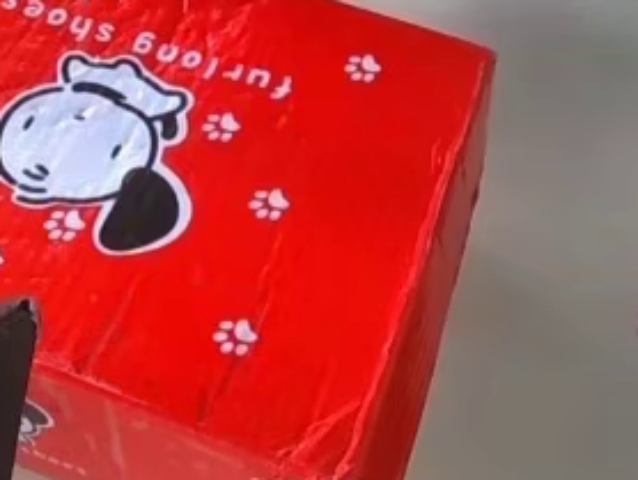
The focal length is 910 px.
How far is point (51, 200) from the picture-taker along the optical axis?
23.8cm

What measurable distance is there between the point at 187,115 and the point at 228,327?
2.64 inches

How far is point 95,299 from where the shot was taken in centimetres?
22.5

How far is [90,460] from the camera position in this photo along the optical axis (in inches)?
9.76

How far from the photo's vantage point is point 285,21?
27.8cm

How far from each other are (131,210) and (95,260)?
18mm

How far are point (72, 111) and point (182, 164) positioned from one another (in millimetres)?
36

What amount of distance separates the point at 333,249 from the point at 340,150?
0.032 metres

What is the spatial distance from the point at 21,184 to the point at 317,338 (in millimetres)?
89

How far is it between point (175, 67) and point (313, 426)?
0.115 meters

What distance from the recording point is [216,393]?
21.6 centimetres

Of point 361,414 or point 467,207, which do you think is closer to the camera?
point 361,414

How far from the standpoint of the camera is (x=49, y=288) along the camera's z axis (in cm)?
22.5

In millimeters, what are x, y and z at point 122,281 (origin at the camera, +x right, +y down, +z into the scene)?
(-50, 11, 228)

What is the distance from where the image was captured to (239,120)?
258mm

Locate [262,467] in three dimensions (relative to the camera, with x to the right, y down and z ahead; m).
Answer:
(-0.013, 0.053, 0.210)

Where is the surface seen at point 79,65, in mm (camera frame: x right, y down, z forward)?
(-70, -51, 264)

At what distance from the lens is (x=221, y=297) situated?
0.229 meters

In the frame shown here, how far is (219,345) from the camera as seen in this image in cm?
22.2
